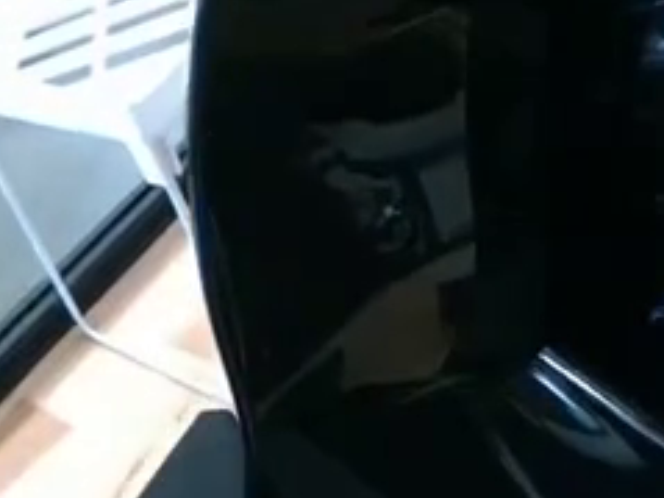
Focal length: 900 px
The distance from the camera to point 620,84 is 0.126 metres.
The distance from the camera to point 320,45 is 0.106 metres.
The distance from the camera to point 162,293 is 0.430 metres.
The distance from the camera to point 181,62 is 0.264 metres.
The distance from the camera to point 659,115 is 0.125 metres.
